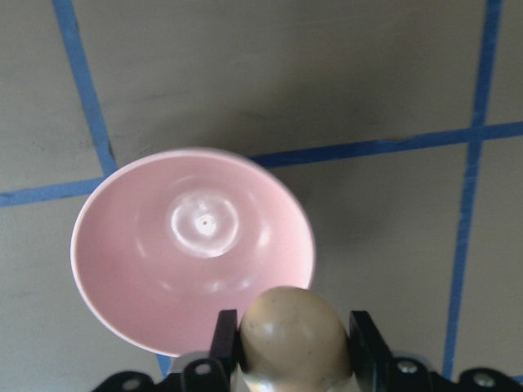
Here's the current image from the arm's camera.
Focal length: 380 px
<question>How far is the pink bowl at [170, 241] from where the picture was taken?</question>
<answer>The distance between the lens and the pink bowl at [170, 241] is 9.0 in.</answer>
